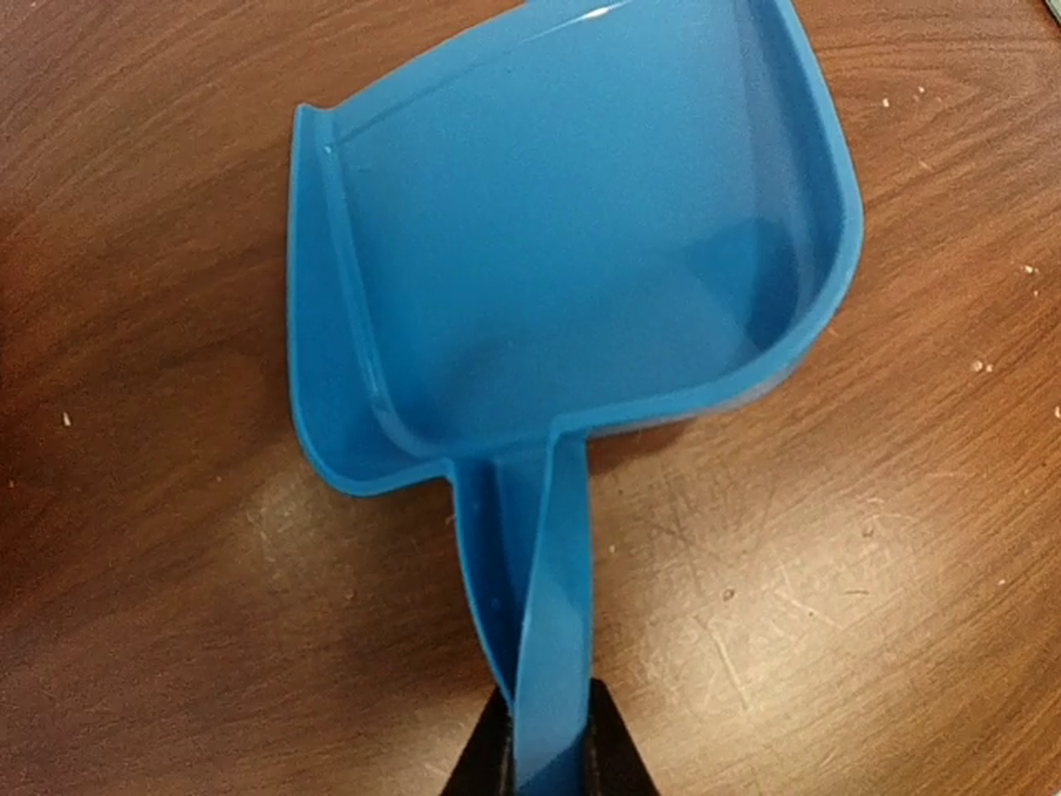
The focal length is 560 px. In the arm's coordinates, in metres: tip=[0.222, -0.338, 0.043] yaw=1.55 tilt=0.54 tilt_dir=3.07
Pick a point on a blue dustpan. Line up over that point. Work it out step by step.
Blue dustpan: pixel (581, 224)
Spot straight below the gripper: (550, 704)
Gap right in the picture ≈ 0.007 m
Gap up in the picture ≈ 0.098 m
Picture right, in the arm's axes = (cos(yaw), sin(yaw)) = (cos(1.55), sin(1.55)) = (0.021, 1.000)
Picture up, in the arm's axes = (-sin(yaw), cos(yaw)) = (-1.000, 0.021)
Move = gap right · picture right + gap up · picture up = 0.007 · (0.021, 1.000) + 0.098 · (-1.000, 0.021) = (-0.098, 0.009) m
Target = tip + move = (0.222, -0.338) + (-0.098, 0.009) = (0.124, -0.329) m
Distance to move = √((-0.098)² + 0.009²) = 0.098 m
Lined up before moving (within 0.02 m)? 0.098 ≥ 0.02, so no
